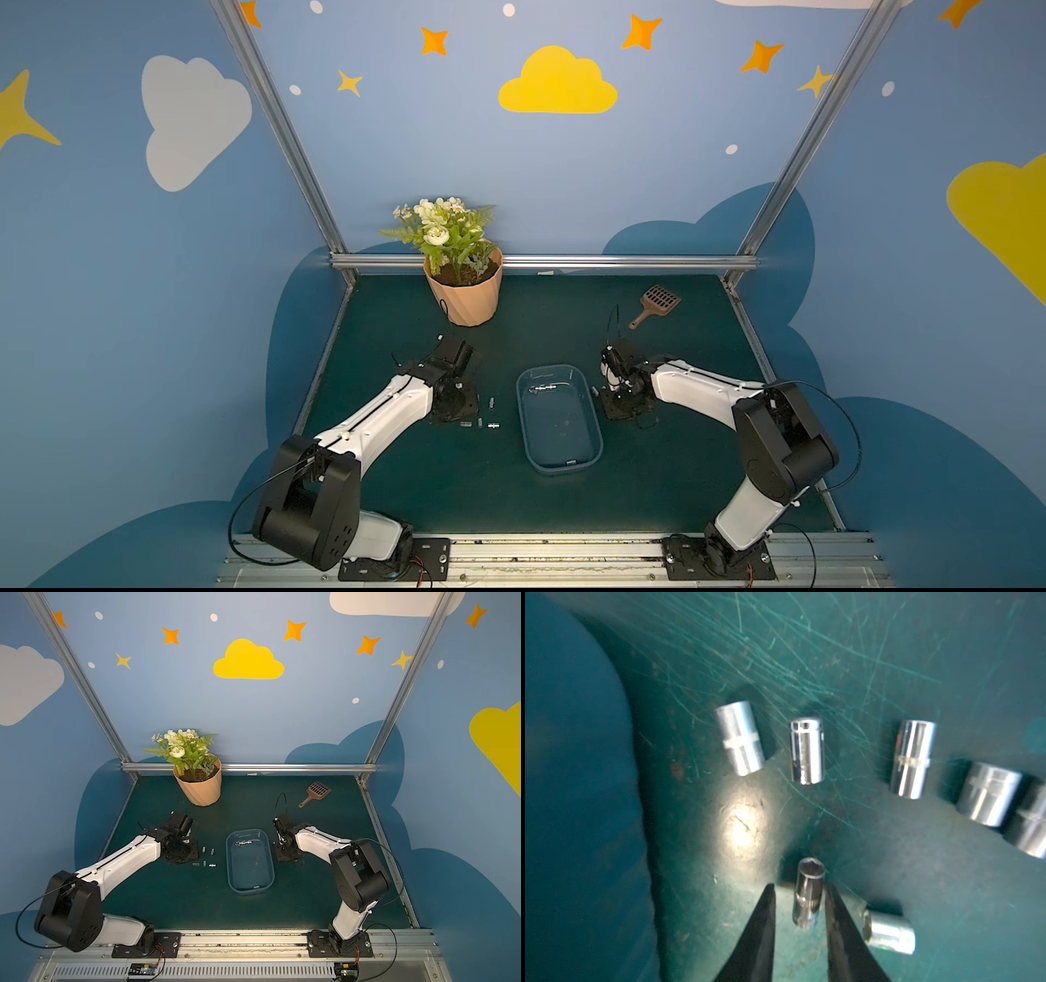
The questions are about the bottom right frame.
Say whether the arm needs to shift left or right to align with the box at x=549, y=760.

Left

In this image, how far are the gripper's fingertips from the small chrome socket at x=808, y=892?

1.1 centimeters

